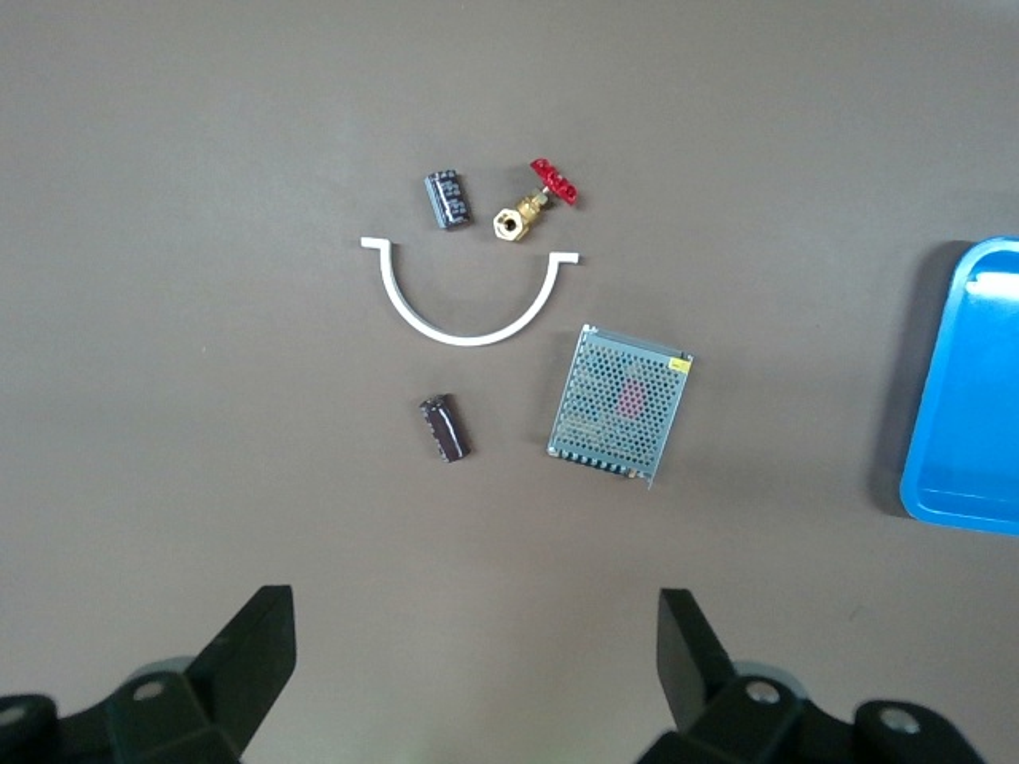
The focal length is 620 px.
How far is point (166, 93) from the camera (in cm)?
56.7
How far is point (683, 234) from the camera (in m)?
0.569
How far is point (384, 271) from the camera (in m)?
0.565
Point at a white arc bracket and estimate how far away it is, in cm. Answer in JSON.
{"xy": [558, 258], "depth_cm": 55.5}
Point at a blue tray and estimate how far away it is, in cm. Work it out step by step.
Pixel: (960, 476)
Edges: (960, 263), (960, 526)
Size in pixels = 526 - 263 = 263 px
True size ≈ 24.1 cm
Distance = focal length · true size / size in pixels = 620 · 24.1 / 263 = 56.8 cm
